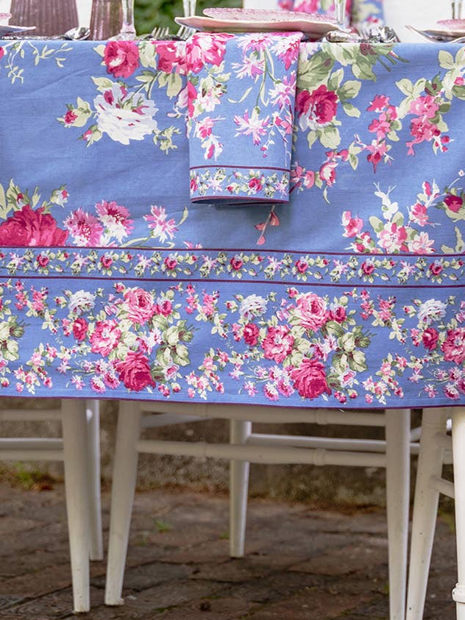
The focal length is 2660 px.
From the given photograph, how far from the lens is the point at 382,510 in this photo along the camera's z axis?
19.9 ft

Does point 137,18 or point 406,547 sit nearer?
point 406,547

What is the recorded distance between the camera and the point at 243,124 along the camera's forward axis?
3.45 meters

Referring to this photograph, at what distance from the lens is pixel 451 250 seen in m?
3.55

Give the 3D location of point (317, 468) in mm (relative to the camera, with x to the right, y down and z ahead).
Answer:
(197, 366, 6158)

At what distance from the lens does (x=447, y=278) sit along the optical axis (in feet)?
11.7

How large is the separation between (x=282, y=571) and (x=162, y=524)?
0.70 metres

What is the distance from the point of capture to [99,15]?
4.19m

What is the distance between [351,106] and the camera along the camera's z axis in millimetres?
3528

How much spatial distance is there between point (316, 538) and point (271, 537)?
94 millimetres

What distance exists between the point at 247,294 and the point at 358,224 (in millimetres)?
188

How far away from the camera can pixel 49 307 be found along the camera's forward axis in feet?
12.3

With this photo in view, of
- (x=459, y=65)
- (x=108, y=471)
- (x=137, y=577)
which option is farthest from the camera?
(x=108, y=471)

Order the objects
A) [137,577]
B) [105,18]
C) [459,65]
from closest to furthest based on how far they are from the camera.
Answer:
1. [459,65]
2. [105,18]
3. [137,577]

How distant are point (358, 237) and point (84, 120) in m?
0.42

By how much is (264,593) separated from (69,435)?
60cm

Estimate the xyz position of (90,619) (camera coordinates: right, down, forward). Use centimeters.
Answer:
(-24, 53, 455)

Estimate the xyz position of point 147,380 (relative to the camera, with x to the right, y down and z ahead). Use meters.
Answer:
(-0.12, 0.10, 3.70)

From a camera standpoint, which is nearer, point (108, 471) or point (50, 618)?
point (50, 618)

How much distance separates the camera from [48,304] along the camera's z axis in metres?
3.75

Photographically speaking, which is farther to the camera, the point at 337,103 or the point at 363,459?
the point at 363,459

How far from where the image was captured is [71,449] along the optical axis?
447 centimetres

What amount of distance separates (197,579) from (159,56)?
5.45 feet
